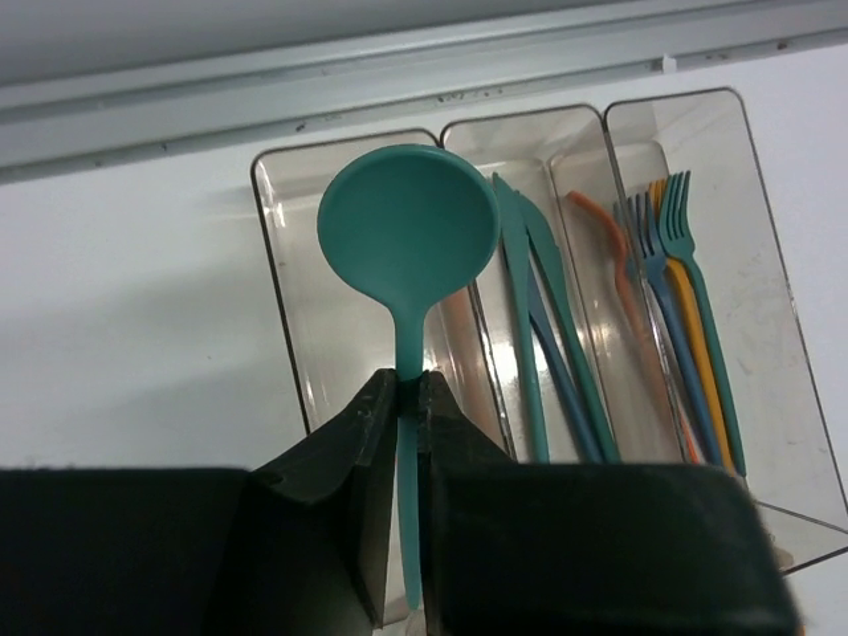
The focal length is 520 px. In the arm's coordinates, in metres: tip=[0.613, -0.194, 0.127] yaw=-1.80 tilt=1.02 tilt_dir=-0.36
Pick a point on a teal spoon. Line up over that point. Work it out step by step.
Teal spoon: at (407, 215)
Where the gripper would land: (407, 382)
Gap right in the image ≈ -0.005 m
Gap up in the image ≈ 0.038 m
Image right, in the arm's axes = (cos(yaw), sin(yaw)) = (cos(-1.80), sin(-1.80)) = (-0.227, -0.974)
Image up, in the arm's axes = (-sin(yaw), cos(yaw)) = (0.974, -0.227)
Move = gap right · image right + gap up · image up = -0.005 · (-0.227, -0.974) + 0.038 · (0.974, -0.227) = (0.038, -0.004) m
New position = tip + move = (0.613, -0.194) + (0.038, -0.004) = (0.651, -0.198) m
Distance to move = √(0.038² + (-0.004)²) = 0.038 m
Lined up before the move (within 0.02 m)? 0.038 ≥ 0.02, so no
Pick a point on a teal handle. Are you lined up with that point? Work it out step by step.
Teal handle: at (698, 285)
Where the gripper would land: (407, 382)
Gap right in the image ≈ 0.182 m
Gap up in the image ≈ 0.054 m
Image right, in the arm's axes = (cos(yaw), sin(yaw)) = (cos(-1.80), sin(-1.80)) = (-0.227, -0.974)
Image up, in the arm's axes = (-sin(yaw), cos(yaw)) = (0.974, -0.227)
Move = gap right · image right + gap up · image up = 0.182 · (-0.227, -0.974) + 0.054 · (0.974, -0.227) = (0.011, -0.190) m
New position = tip + move = (0.613, -0.194) + (0.011, -0.190) = (0.624, -0.384) m
Distance to move = √(0.011² + (-0.190)²) = 0.190 m
Lined up (within 0.02 m)? 0.190 ≥ 0.02, so no
